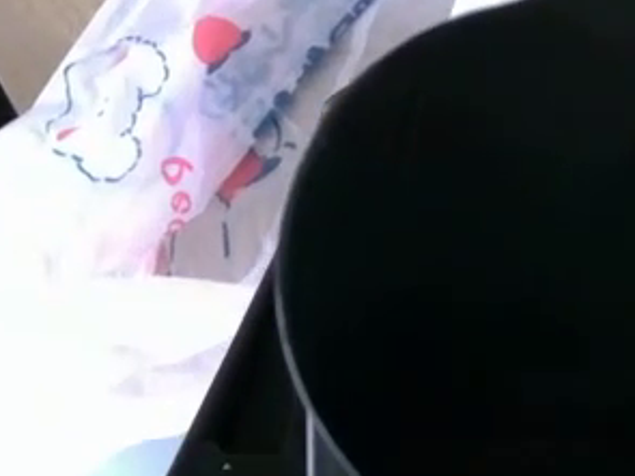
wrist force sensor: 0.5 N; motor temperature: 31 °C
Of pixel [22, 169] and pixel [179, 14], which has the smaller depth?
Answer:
pixel [22, 169]
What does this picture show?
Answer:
A large, dark rounded object fills the right side of a close-up view, next to a pale, see-through plastic sheet or bag printed with red and blue cartoon-like designs.
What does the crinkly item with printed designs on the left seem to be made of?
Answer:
It seems to be made of thin, translucent plastic.
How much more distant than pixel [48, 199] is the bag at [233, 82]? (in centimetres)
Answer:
Roughly 5.7 cm farther from the camera.
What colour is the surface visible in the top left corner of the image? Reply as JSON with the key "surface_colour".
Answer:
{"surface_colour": "brown"}
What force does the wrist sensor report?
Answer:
0.5 N
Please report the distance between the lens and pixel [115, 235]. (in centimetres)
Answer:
About 35.3 cm.
